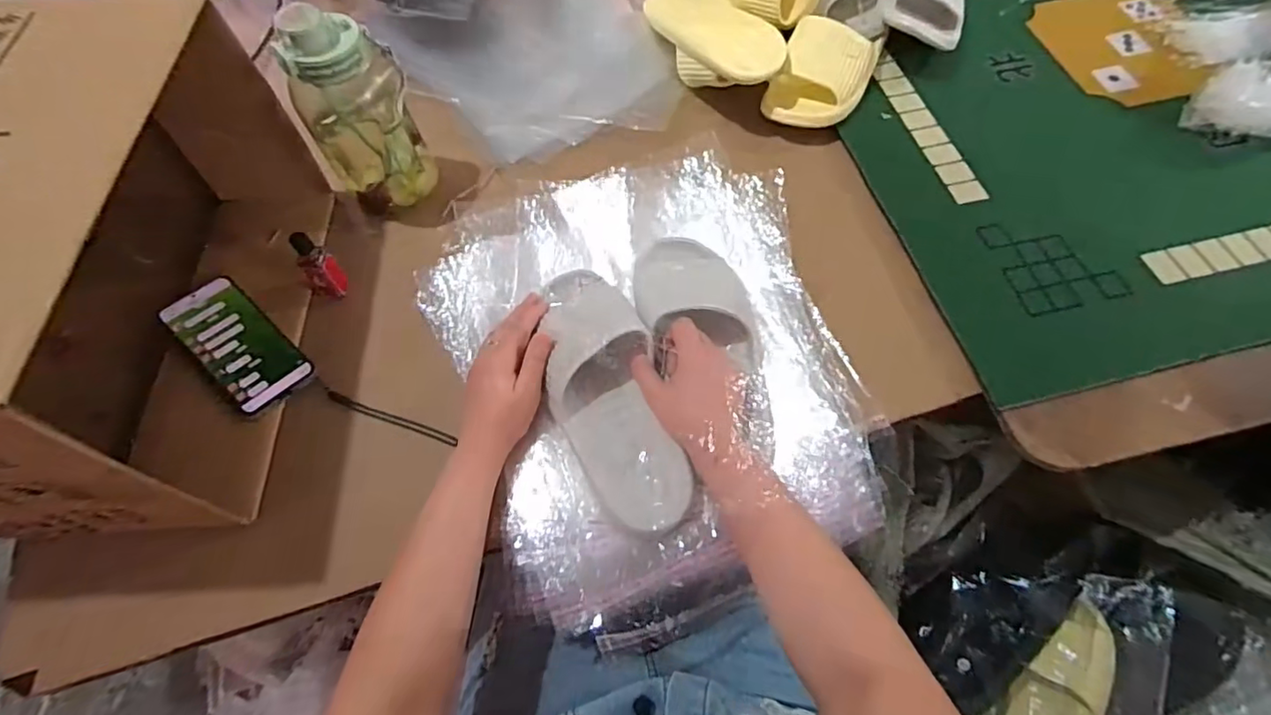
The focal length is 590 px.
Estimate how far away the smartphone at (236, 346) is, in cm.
59.1
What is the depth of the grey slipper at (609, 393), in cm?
55.0
